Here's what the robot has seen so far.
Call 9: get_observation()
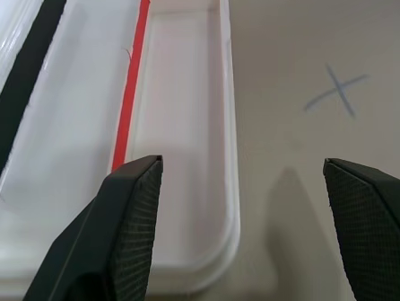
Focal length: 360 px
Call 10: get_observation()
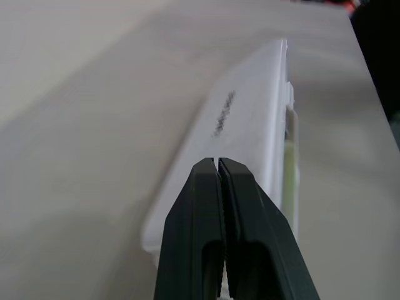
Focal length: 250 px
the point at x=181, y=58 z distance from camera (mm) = 348
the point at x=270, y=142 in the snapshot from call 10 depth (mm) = 126
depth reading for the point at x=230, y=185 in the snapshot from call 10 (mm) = 72
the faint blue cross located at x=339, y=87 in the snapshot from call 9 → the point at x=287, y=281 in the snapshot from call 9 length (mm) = 81
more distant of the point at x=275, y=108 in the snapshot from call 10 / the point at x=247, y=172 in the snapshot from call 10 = point at x=275, y=108 in the snapshot from call 10
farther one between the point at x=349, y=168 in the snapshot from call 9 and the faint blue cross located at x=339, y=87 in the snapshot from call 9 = faint blue cross located at x=339, y=87 in the snapshot from call 9
